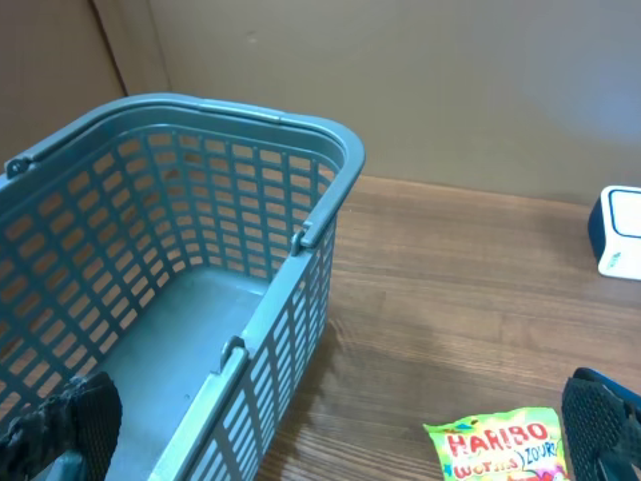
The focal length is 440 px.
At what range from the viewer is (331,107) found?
77.6 centimetres

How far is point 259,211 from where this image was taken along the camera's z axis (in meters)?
0.54

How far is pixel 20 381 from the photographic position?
43.2cm

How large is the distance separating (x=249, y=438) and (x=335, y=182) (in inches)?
8.60

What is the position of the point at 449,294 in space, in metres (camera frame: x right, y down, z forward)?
(0.189, 0.079, 0.624)

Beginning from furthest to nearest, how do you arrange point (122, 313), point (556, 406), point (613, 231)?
point (613, 231) > point (122, 313) > point (556, 406)

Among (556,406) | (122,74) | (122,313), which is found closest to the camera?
(556,406)

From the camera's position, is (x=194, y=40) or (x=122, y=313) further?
(x=194, y=40)

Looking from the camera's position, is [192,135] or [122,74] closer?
[192,135]

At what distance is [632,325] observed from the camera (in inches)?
22.16

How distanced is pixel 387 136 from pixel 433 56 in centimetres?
16.2

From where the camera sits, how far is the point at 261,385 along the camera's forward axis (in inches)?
13.10

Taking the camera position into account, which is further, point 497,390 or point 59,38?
point 59,38

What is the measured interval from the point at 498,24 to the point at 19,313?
686mm

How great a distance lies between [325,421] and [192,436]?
1.054 feet

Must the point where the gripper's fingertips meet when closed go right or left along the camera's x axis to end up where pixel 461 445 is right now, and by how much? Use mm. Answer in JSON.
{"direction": "right", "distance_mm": 140}

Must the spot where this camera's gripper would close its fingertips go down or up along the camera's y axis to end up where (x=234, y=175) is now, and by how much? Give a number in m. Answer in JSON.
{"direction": "up", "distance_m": 0.110}

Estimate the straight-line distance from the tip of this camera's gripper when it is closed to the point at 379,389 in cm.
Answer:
45.8

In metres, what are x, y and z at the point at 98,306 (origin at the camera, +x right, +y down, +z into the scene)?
(-0.253, 0.076, 0.507)

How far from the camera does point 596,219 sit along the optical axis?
2.140ft

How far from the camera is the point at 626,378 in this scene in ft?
1.67

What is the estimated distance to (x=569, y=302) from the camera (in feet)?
1.96

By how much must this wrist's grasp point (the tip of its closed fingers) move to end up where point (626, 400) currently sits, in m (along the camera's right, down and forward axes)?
(0.051, -0.005, -0.021)

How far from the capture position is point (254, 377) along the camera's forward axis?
0.30 meters

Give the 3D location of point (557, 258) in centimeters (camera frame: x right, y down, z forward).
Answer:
(37.4, 2.8, 66.0)

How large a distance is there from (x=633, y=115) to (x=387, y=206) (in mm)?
406

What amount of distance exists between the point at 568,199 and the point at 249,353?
0.72m
